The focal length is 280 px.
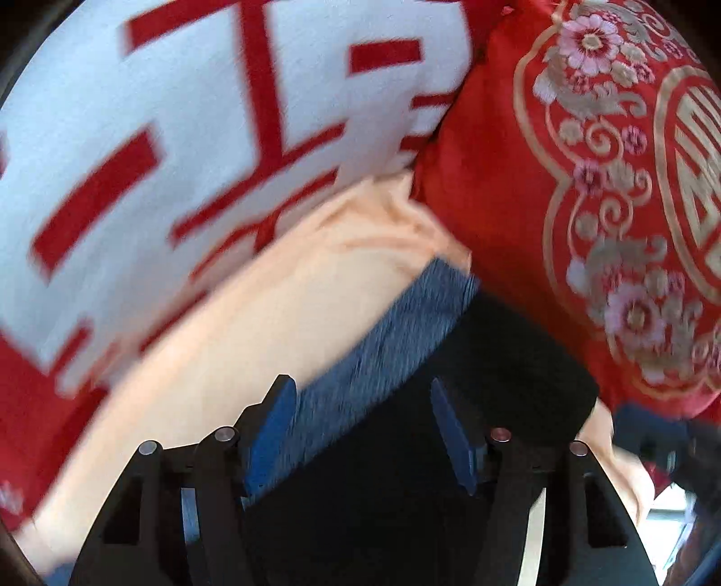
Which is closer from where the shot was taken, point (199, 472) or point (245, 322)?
point (199, 472)

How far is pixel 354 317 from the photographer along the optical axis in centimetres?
17.6

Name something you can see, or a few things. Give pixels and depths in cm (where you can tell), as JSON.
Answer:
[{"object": "blue-grey ribbed waistband", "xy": [405, 325]}, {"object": "folded black pants", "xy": [504, 361]}, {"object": "peach cloth", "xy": [279, 325], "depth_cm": 17.0}, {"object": "red embroidered pillow", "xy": [586, 203], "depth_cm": 11.5}]

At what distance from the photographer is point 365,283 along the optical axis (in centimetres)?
18.5

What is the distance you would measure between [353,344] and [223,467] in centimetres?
11.3

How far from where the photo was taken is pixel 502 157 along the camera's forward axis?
14.8 cm

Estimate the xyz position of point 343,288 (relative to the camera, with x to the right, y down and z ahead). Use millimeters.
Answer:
(-9, -12, 183)

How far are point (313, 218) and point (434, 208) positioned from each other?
9.2 cm

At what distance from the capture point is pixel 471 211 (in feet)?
0.582

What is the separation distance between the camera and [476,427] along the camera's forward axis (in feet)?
0.246

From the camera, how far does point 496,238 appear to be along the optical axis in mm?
170

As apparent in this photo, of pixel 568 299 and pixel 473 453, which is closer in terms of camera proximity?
pixel 473 453

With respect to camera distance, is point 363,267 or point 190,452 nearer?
point 190,452

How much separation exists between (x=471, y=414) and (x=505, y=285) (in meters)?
0.130

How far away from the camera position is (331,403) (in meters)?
0.150

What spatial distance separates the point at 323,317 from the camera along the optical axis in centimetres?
17.4

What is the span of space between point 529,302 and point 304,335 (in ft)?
0.512

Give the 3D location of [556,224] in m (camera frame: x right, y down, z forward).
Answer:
(0.124, -0.051, 0.135)
